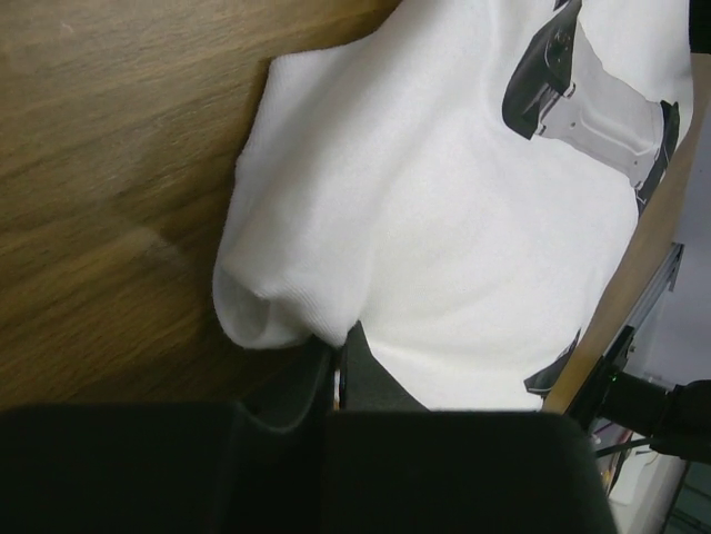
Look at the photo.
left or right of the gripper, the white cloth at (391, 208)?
Easy: right.
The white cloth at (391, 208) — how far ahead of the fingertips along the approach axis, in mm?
17mm more.
